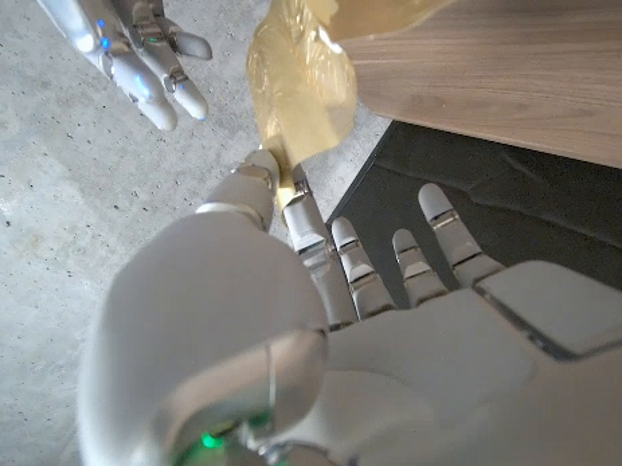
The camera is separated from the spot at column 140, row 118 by 707 millimeters.
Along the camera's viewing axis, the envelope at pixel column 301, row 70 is 119 millimeters out.
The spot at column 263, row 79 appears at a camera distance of 130 millimeters.
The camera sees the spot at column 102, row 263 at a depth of 809 millimeters.
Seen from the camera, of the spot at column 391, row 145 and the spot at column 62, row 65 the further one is the spot at column 391, row 145.
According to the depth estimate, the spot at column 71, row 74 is 645 millimeters from the camera.
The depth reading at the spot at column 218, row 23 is 680 millimeters.
